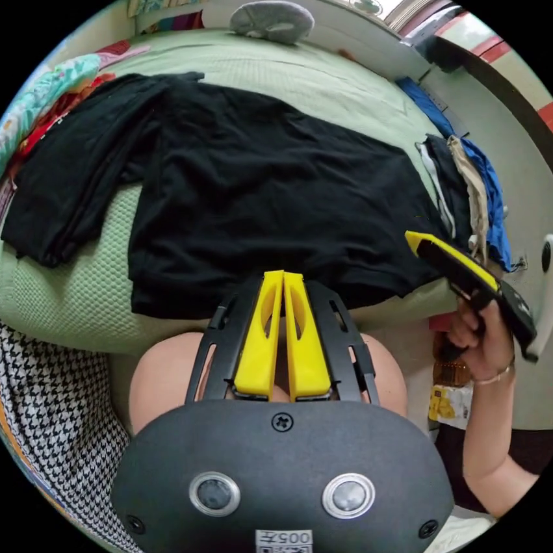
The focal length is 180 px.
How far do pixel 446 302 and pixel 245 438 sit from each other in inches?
21.06

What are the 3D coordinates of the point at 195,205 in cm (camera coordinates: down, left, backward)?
(-7.9, 9.1, -18.6)

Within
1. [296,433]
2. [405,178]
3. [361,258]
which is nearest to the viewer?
[296,433]

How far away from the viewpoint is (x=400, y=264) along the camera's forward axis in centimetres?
25.2

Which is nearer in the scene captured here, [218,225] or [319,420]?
[319,420]

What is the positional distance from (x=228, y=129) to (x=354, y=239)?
23.3 centimetres

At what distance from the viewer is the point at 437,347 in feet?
3.111

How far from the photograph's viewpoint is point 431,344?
0.970 m

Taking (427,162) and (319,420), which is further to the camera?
(427,162)

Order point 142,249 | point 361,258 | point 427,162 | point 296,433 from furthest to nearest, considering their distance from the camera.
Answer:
point 427,162
point 361,258
point 142,249
point 296,433

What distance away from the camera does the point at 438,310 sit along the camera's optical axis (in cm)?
35.5

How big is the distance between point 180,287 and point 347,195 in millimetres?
257

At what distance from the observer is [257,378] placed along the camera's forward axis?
0.208 feet

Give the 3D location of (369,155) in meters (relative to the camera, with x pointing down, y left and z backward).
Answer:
(-0.242, -0.181, -0.287)

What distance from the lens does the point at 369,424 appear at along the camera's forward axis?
0.041 meters

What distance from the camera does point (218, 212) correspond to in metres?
0.196

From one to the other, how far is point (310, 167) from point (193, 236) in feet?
0.617

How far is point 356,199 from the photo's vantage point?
0.250 meters

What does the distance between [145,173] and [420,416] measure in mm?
1865

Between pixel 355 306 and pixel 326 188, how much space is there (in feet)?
0.565

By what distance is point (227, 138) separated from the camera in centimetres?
20.1

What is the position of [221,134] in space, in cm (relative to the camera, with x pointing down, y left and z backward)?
(-19.1, 7.6, -19.6)

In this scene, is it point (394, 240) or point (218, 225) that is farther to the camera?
point (394, 240)
